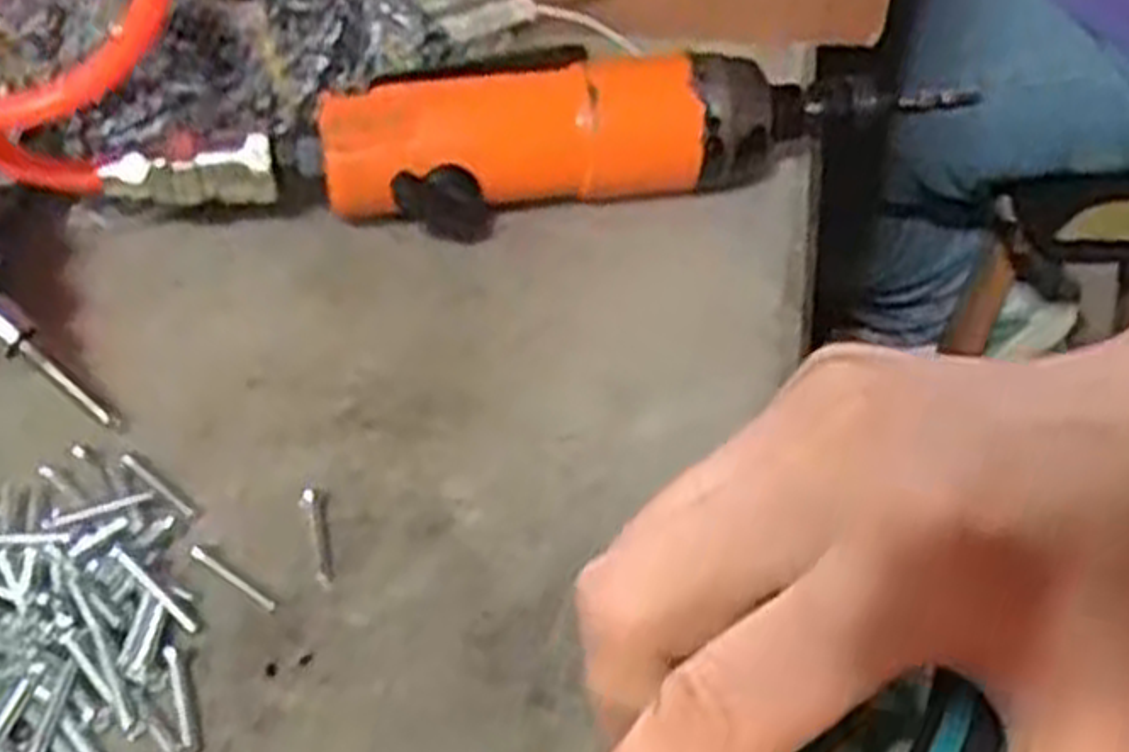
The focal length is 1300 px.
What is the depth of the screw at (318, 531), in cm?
32.5
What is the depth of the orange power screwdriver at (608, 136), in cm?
41.5
